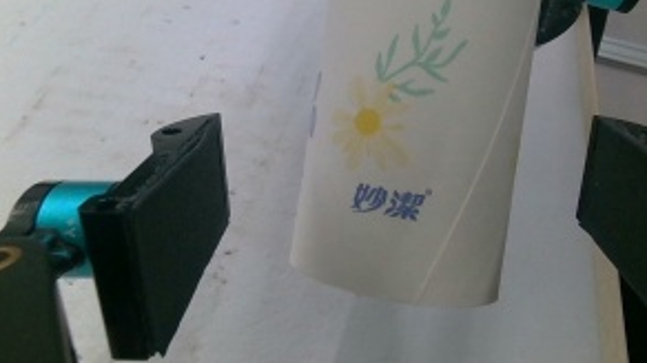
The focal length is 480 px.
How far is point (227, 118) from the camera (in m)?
0.230
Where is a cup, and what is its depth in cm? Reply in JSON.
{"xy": [413, 113], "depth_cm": 10.0}
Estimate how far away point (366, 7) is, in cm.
10.4
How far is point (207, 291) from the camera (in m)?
0.180
